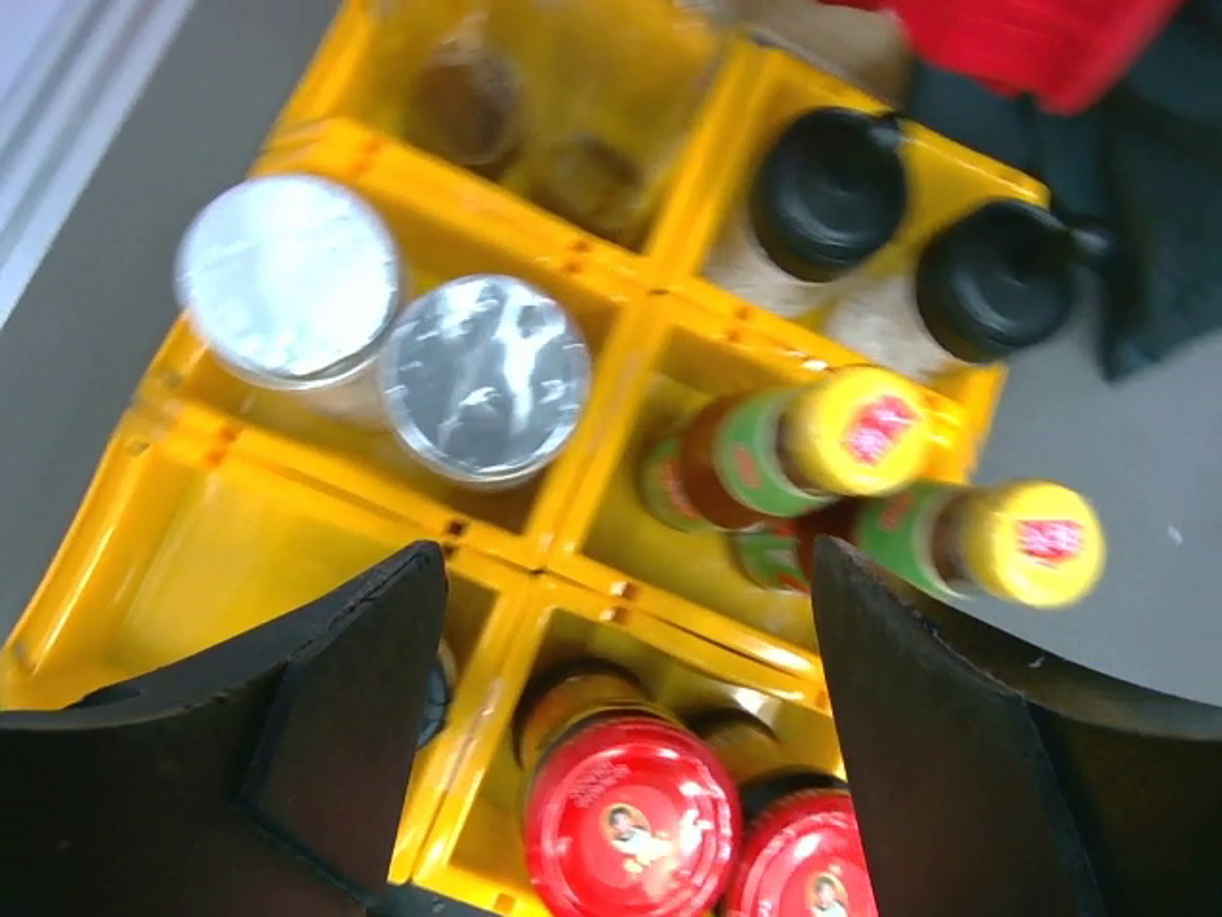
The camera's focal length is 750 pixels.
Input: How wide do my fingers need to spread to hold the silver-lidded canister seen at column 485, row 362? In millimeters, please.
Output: 57 mm
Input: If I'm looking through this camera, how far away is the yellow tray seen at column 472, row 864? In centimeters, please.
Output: 27 cm
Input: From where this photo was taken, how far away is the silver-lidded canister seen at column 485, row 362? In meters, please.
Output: 0.21 m
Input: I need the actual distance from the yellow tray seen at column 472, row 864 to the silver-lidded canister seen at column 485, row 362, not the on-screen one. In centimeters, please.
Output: 19 cm
